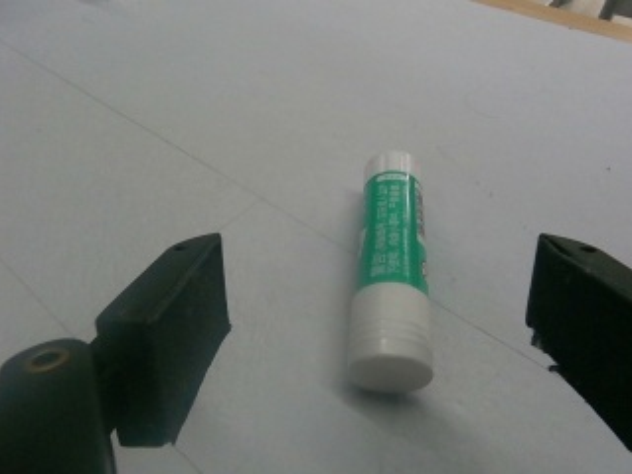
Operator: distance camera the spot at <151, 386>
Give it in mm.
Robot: 69 millimetres.
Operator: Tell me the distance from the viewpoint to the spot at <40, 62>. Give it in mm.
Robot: 296 millimetres.
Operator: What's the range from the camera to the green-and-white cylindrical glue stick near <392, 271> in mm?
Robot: 138 millimetres.
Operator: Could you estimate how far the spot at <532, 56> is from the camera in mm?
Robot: 299 millimetres.
